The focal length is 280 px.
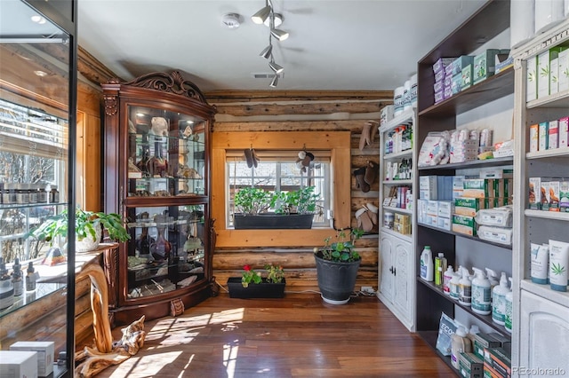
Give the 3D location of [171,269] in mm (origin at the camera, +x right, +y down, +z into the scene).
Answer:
(-1229, 872, 3018)

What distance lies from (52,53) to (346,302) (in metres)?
3.19

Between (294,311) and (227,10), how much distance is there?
2746 millimetres

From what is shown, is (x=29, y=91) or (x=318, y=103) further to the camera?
(x=318, y=103)

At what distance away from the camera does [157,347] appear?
7.41ft

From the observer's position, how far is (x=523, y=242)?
1.44 metres

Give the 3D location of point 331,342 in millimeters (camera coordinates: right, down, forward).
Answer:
(391, 1293, 2332)

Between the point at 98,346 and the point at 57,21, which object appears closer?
the point at 57,21

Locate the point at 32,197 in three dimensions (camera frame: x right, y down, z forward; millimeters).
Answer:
(-1261, 42, 1393)

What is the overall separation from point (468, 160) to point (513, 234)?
0.63 meters

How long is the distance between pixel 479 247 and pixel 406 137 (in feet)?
3.80

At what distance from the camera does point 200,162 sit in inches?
124

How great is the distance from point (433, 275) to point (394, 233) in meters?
0.62

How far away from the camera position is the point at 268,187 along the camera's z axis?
11.9ft

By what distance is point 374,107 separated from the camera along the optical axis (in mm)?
3506

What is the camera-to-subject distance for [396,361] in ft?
6.86

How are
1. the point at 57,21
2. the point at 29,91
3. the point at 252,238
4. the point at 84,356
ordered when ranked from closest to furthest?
the point at 57,21, the point at 29,91, the point at 84,356, the point at 252,238

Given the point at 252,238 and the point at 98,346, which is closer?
the point at 98,346

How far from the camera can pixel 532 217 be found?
4.72ft

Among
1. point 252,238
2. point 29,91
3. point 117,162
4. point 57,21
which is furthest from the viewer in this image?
point 252,238

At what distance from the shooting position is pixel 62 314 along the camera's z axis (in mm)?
1521

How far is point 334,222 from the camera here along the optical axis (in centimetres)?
345

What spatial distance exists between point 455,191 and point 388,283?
138 cm
